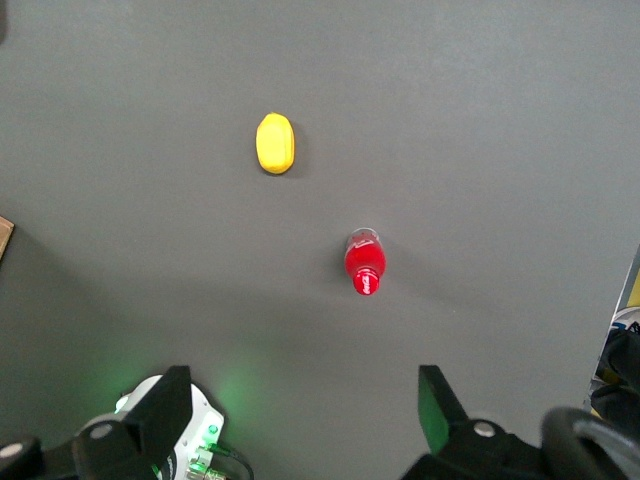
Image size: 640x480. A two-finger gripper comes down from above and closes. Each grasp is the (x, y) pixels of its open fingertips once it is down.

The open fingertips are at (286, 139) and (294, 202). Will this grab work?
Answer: No

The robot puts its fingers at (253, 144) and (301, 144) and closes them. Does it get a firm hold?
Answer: Yes

